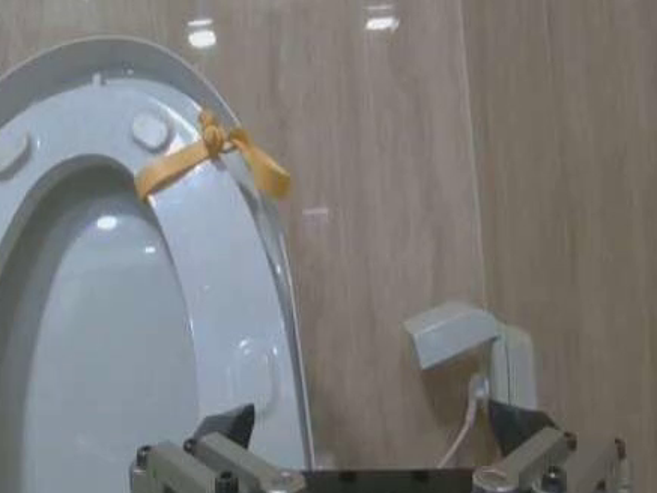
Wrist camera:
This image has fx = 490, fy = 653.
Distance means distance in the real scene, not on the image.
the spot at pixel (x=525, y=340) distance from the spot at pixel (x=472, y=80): 33.2 centimetres.
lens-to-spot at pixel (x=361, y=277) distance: 74.1 centimetres.
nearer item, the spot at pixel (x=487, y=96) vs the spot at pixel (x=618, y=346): The spot at pixel (x=618, y=346).
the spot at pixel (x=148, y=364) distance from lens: 46.0 centimetres.
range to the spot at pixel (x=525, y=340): 61.8 centimetres.
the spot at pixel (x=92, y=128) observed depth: 47.2 centimetres.
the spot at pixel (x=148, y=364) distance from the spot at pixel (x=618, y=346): 48.0 centimetres.
